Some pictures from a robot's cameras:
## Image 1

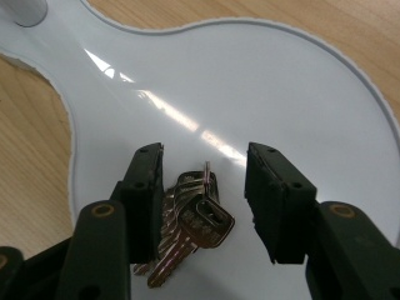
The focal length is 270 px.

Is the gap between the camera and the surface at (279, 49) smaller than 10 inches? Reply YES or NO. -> YES
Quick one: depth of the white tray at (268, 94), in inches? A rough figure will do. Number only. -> 6
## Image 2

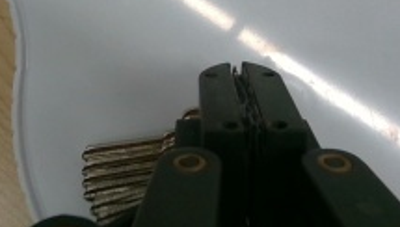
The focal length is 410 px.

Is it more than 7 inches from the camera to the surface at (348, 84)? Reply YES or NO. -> NO
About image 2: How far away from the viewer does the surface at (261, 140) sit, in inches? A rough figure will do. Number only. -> 3
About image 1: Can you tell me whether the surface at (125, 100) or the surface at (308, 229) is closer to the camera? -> surface at (308, 229)
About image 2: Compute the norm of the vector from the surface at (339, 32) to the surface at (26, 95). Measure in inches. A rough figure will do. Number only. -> 4
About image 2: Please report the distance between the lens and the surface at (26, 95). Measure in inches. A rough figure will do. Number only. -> 5
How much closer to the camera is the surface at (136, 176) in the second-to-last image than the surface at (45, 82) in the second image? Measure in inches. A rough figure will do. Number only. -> 2
